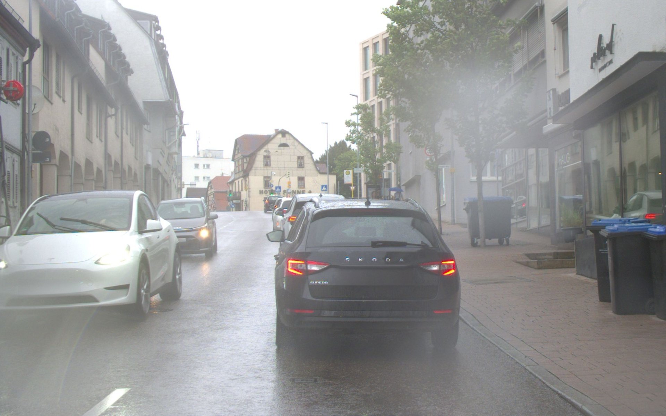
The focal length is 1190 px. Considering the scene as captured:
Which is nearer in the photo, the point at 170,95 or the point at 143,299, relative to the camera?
the point at 143,299

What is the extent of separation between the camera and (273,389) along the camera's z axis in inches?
394

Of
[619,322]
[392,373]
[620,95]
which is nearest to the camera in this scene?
[392,373]

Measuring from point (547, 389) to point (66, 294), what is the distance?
665 centimetres

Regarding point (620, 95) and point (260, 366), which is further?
point (620, 95)

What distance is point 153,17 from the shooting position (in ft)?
252

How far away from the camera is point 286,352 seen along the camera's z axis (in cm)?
1053

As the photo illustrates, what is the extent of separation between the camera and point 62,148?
4097 cm

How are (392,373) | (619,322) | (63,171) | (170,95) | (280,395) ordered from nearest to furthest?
(280,395) → (392,373) → (619,322) → (63,171) → (170,95)

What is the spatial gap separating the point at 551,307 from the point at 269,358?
5459 millimetres

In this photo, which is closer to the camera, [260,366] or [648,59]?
[260,366]

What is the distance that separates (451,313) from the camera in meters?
10.5

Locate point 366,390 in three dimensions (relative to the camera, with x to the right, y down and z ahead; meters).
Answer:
(0.31, 1.61, 10.33)

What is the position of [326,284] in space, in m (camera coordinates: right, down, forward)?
(-0.04, 0.70, 10.48)

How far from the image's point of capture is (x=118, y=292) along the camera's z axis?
14031mm

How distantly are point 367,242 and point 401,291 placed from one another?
0.52 meters

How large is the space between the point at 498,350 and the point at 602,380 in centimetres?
149

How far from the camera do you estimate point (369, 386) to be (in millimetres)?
10109

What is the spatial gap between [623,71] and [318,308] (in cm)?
845

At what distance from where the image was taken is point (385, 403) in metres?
10.4

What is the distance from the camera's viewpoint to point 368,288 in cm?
1041

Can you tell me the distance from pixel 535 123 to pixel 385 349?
22297mm

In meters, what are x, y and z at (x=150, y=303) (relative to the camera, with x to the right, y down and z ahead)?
(-2.16, 1.19, 14.28)
